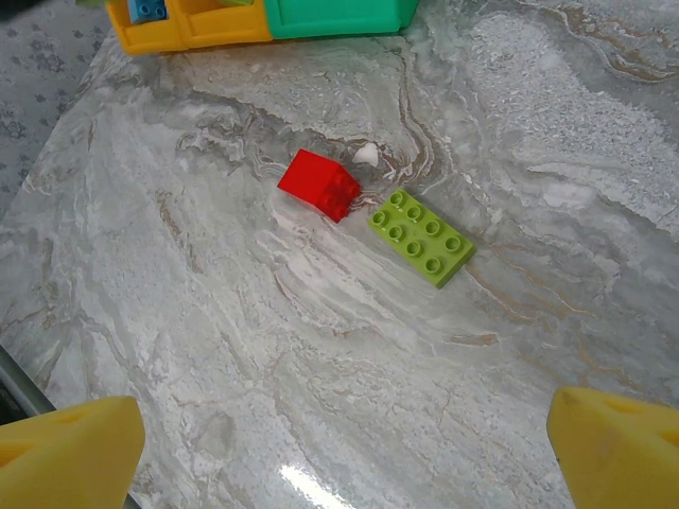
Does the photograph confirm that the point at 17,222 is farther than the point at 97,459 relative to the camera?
Yes

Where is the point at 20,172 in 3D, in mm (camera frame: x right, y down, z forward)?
(-484, -125, 619)

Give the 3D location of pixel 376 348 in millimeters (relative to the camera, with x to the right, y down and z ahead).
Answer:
(21, 55, 245)

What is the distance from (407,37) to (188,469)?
0.352 metres

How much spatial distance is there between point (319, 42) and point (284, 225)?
175 millimetres

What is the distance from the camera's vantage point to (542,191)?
0.751 feet

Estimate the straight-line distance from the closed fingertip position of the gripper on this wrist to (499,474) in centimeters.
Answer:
14.3

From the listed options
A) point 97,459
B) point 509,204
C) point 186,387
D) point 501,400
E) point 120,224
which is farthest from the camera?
point 120,224

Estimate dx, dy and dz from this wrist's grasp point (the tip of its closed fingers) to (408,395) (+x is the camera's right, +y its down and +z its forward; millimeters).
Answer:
(36, 42, 134)

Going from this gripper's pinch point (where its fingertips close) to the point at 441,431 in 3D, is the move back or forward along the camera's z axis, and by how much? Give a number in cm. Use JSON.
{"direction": "forward", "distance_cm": 12.0}

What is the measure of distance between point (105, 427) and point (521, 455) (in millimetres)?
183

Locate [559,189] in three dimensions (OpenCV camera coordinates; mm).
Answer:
(119, -36, 225)

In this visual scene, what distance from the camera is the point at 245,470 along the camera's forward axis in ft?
0.852

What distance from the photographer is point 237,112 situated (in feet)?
1.271

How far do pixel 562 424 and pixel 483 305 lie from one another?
0.455 feet

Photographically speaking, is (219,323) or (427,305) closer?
(427,305)

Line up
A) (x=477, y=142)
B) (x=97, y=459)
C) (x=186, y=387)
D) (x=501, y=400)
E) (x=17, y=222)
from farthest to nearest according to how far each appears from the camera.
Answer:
1. (x=17, y=222)
2. (x=186, y=387)
3. (x=477, y=142)
4. (x=501, y=400)
5. (x=97, y=459)

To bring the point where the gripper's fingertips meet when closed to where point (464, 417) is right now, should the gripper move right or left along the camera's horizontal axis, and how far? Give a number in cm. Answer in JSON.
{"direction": "right", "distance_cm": 6.2}

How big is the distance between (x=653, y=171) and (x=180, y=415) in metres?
0.330

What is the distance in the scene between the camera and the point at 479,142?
25.8 centimetres

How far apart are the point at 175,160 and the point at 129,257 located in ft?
0.342

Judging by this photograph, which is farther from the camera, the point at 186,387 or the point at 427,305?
the point at 186,387

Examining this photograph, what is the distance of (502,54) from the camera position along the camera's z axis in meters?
0.271

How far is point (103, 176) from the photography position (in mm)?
468

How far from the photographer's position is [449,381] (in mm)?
219

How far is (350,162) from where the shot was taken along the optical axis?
30.2cm

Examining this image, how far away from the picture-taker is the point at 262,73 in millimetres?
389
